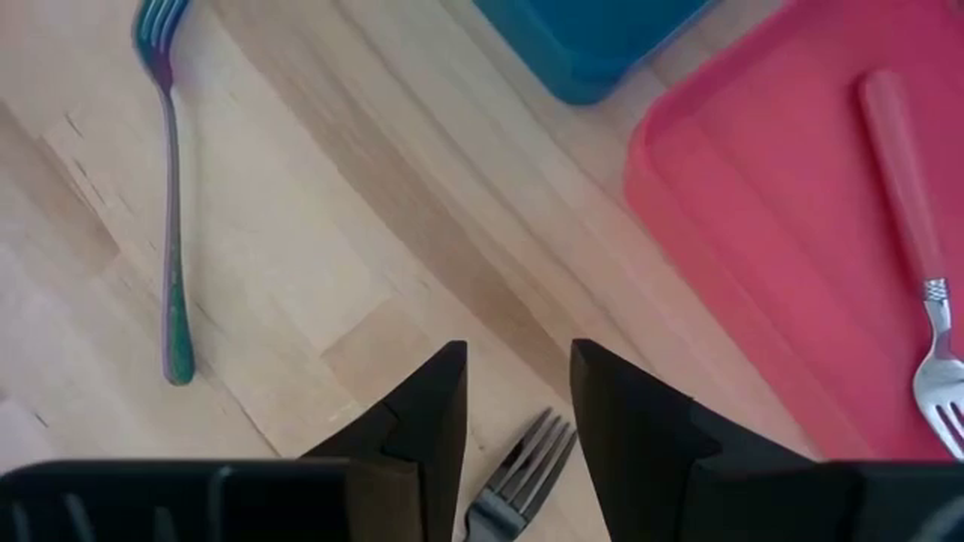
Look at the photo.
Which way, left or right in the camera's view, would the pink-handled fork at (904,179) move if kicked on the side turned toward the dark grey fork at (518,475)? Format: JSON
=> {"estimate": "right"}
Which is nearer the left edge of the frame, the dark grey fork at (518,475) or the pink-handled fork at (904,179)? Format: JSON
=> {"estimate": "the dark grey fork"}
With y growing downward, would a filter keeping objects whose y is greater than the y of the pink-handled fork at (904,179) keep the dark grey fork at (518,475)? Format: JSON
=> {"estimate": "yes"}
